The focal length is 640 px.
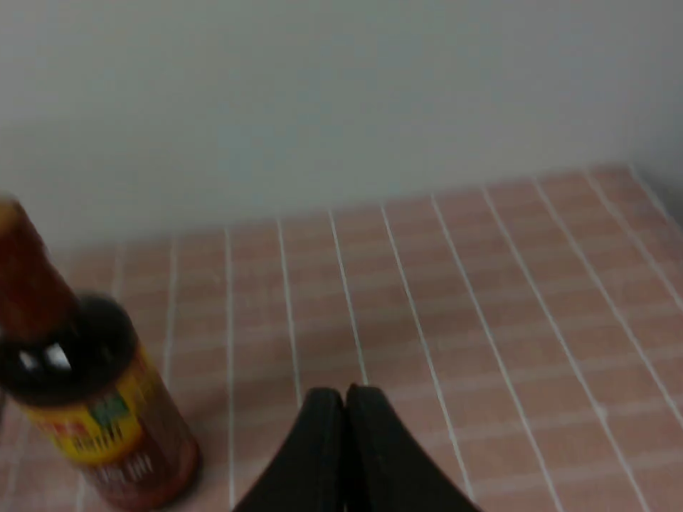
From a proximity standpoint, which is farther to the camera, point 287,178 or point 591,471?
point 287,178

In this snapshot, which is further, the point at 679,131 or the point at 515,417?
the point at 679,131

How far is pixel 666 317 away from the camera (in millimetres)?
515

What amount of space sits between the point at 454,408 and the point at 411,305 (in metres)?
0.107

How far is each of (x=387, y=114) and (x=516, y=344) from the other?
22.4 cm

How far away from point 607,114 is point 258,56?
33.1 centimetres

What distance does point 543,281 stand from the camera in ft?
1.815

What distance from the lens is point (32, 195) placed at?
557mm

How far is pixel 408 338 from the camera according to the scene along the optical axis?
20.38 inches

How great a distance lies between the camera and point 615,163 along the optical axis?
65.4 centimetres

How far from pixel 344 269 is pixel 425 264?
0.238 ft

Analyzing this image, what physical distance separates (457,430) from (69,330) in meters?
0.271

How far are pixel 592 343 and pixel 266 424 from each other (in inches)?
9.94

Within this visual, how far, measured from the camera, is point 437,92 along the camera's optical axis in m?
0.564

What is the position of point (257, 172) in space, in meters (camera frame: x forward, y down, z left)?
(0.586, -0.076, 0.076)

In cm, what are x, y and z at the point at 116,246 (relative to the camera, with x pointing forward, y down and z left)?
(61.8, -0.9, 21.9)

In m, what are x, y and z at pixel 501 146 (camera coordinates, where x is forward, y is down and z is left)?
(0.619, -0.103, -0.150)

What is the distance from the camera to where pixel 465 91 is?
1.864ft

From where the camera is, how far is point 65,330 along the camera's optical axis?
0.298 meters

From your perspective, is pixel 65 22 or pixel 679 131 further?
pixel 679 131

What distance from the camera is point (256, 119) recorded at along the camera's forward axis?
1.799 ft
